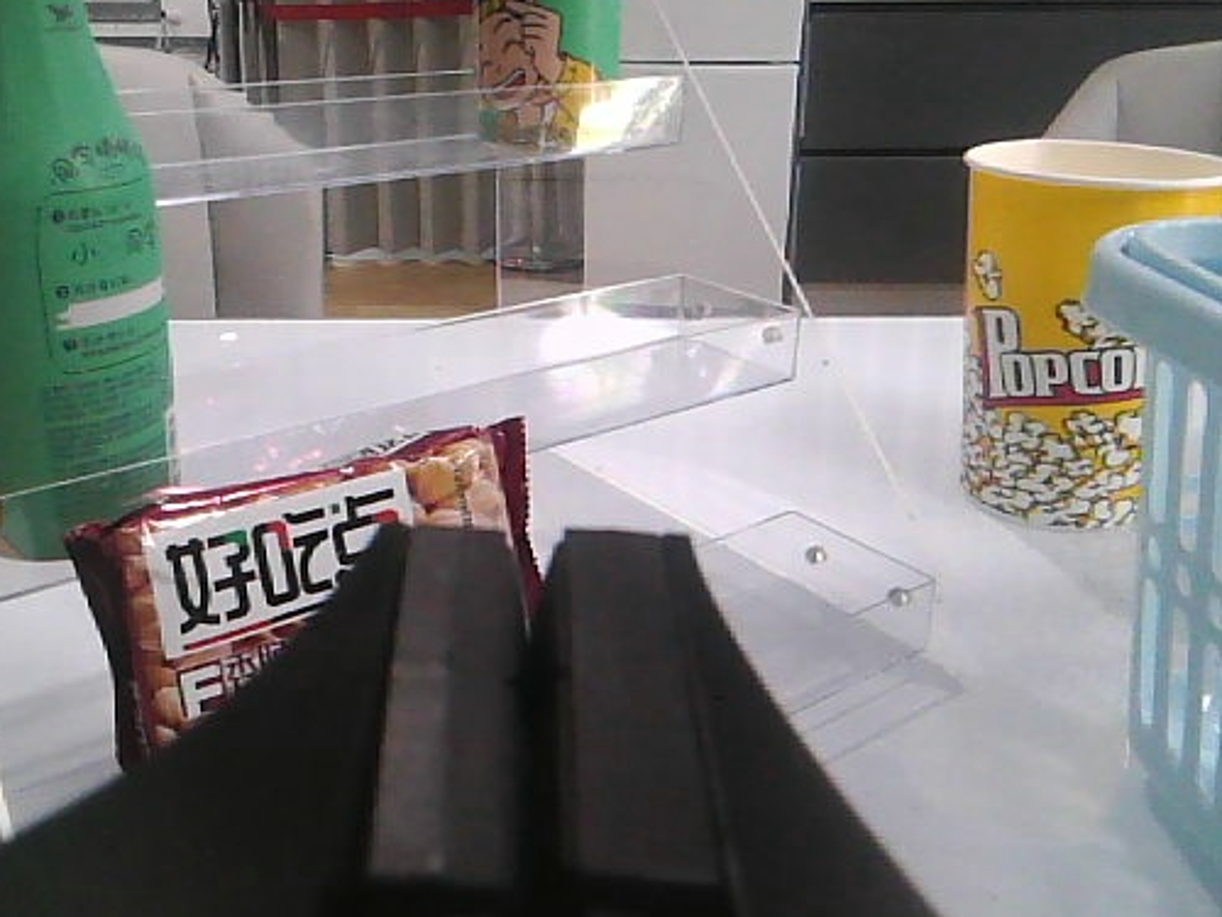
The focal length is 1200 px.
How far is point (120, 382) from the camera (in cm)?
35.4
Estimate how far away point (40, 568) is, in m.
0.352
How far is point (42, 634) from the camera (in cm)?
51.0
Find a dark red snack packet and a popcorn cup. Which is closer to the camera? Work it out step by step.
Dark red snack packet: pixel (204, 580), depth ≈ 32.9 cm
Popcorn cup: pixel (1052, 394), depth ≈ 57.6 cm
Compare the depths: 32.9 < 57.6
Closer: dark red snack packet
